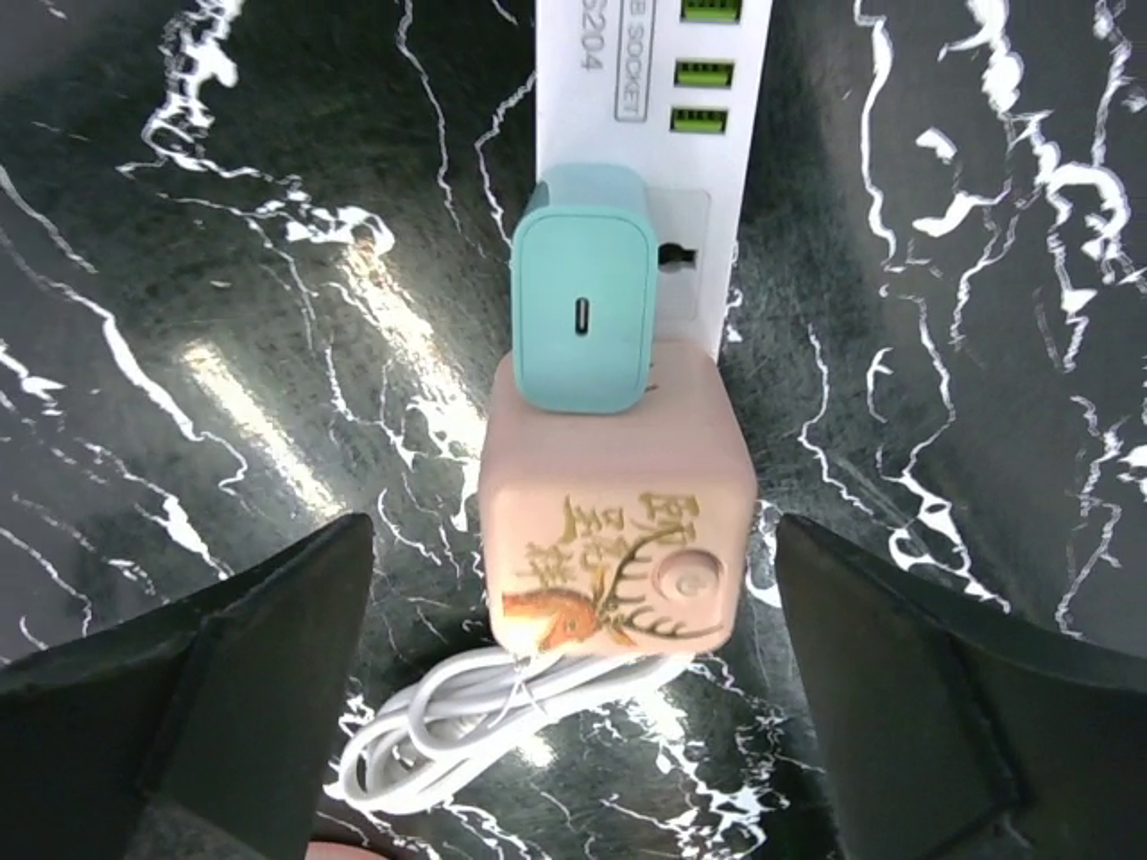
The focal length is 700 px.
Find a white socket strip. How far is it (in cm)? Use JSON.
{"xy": [612, 94], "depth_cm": 15.2}
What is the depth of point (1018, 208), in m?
0.19
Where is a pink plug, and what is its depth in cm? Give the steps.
Pixel: (615, 515)
Opposite edges: (479, 502), (755, 496)
Size in pixels = sqrt((755 - 479)**2 + (502 - 496)**2) = 276 px
True size ~ 5.6 cm
Distance from the camera = focal length * true size / size in pixels = 700 * 5.6 / 276 = 14.2 cm
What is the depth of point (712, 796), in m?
0.36
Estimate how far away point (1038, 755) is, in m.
0.06
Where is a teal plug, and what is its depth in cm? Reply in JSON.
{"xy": [583, 260], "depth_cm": 13.1}
